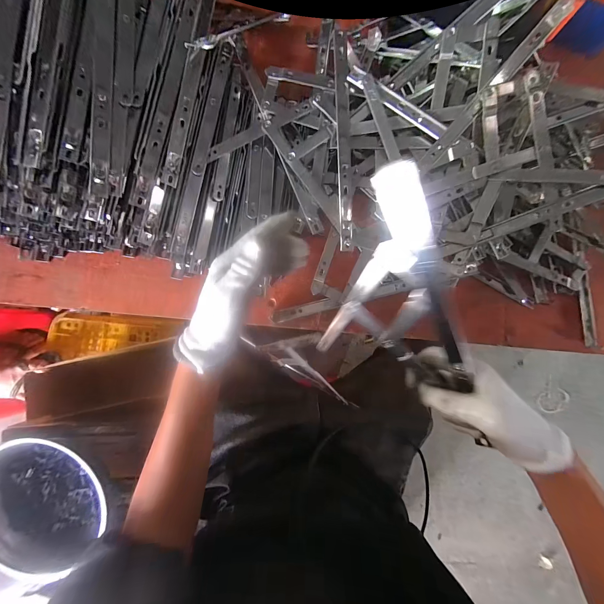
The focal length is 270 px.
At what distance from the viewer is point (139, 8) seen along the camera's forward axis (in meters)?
0.344

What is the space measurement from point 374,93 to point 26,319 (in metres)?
1.168

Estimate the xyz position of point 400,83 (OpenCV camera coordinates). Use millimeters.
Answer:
(134, -296, 370)

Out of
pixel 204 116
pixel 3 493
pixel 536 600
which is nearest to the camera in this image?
pixel 204 116

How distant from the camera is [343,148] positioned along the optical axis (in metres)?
0.378

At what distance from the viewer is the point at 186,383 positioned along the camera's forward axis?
274mm

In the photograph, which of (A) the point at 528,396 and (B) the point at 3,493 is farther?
(A) the point at 528,396

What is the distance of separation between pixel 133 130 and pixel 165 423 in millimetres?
352

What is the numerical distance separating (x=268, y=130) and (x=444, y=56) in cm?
24.0

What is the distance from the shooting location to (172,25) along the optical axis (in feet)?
1.185

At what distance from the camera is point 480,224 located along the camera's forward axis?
1.211ft

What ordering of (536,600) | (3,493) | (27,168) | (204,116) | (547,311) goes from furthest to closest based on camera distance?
1. (536,600)
2. (3,493)
3. (547,311)
4. (204,116)
5. (27,168)

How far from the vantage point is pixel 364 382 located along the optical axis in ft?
1.806

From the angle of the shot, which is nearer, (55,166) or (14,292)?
(55,166)

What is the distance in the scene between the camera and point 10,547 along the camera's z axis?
1.633 feet

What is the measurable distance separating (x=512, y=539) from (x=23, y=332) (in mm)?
1806

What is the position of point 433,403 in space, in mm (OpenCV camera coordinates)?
(128, 98, 266)

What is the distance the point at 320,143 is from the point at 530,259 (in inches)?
14.55

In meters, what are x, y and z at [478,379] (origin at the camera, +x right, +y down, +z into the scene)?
(0.167, 0.073, 0.259)

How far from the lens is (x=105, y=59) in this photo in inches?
12.89

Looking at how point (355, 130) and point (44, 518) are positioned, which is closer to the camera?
point (355, 130)

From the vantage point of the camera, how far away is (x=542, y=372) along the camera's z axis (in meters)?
1.090

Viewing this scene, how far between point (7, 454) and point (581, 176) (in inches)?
37.77
